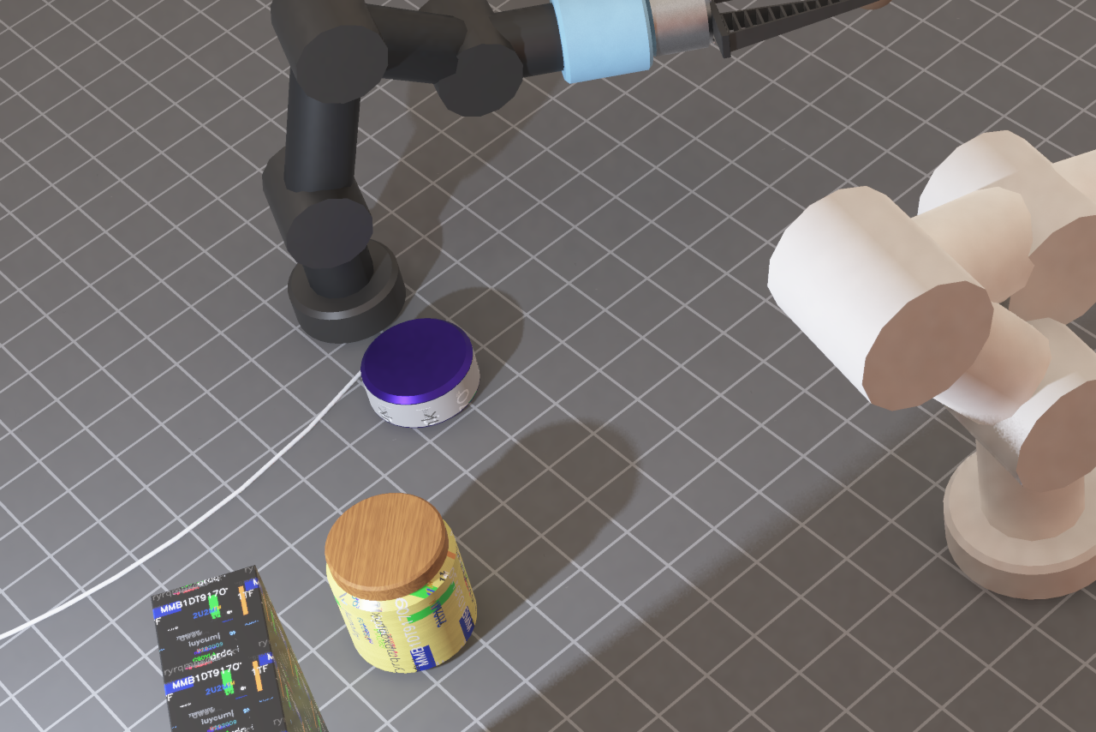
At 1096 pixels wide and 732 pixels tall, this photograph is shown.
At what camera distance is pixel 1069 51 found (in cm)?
191.4

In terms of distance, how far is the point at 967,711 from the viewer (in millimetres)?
1525

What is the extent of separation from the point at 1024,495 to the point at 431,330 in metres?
0.480

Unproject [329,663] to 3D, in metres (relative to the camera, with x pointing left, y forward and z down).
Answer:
(0.150, 1.640, 0.203)

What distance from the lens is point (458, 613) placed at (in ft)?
5.256

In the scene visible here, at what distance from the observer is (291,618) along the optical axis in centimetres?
167.2

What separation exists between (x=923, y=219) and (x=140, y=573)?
25.54 inches

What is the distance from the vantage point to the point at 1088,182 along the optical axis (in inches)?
58.14

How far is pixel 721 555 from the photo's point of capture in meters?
1.642

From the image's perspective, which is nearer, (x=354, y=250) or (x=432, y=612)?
(x=432, y=612)

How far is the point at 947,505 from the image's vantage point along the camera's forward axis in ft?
5.229

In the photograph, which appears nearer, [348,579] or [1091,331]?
[348,579]

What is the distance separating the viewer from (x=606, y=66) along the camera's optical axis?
1793 mm

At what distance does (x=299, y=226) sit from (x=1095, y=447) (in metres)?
0.601

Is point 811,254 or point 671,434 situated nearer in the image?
point 811,254

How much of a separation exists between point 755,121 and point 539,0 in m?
0.260

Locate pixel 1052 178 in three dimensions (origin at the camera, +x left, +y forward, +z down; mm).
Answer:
(-311, 1476, -115)
